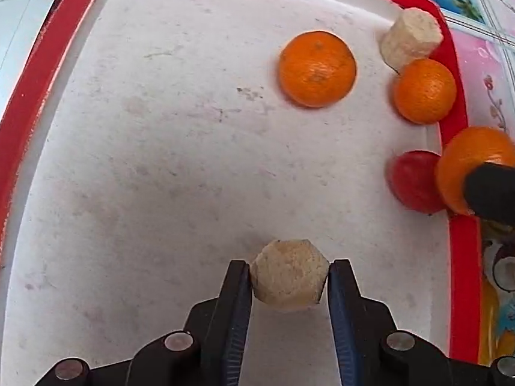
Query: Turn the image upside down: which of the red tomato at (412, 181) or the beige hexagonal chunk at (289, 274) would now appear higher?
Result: The beige hexagonal chunk
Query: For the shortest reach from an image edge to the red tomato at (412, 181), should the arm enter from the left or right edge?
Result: Right
